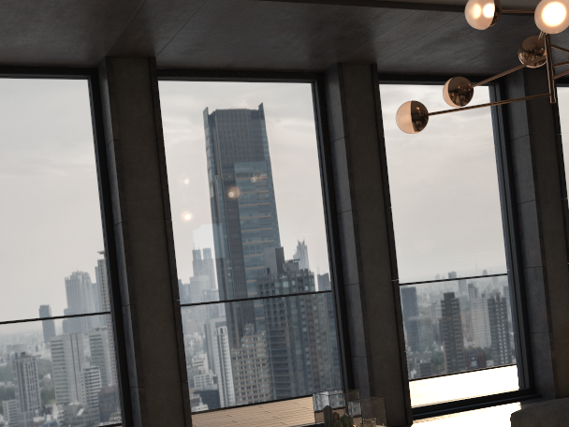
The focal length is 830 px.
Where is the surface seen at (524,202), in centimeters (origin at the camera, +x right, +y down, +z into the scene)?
(221, -9, 774)

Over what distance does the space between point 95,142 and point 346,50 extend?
6.76 ft

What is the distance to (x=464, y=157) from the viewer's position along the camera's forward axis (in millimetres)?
7706

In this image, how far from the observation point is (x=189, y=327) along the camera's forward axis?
20.9 ft

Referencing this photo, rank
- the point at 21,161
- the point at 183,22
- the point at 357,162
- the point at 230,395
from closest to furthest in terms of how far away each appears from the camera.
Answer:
the point at 183,22, the point at 21,161, the point at 230,395, the point at 357,162

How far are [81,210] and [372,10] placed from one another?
8.25ft

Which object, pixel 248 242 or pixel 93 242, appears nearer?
pixel 93 242

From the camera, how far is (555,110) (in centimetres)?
784

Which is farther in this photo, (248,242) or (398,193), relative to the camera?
(398,193)

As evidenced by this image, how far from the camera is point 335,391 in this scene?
4.69 metres

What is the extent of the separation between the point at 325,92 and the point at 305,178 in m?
0.75

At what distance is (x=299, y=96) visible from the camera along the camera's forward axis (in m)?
7.07

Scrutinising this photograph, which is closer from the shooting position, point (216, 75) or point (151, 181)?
point (151, 181)

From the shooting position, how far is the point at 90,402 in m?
5.96

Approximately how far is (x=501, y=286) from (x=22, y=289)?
429 cm

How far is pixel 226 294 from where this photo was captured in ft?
21.4

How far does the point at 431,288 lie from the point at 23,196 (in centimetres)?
358

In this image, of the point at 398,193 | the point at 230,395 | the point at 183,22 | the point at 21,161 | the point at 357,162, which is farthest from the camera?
the point at 398,193

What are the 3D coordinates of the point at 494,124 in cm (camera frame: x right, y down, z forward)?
(195, -82, 790)

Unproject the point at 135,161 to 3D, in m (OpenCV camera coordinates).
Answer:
(-1.09, -0.38, 6.10)

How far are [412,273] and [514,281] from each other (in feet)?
3.69

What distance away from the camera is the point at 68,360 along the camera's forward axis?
5942 millimetres

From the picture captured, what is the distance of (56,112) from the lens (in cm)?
618
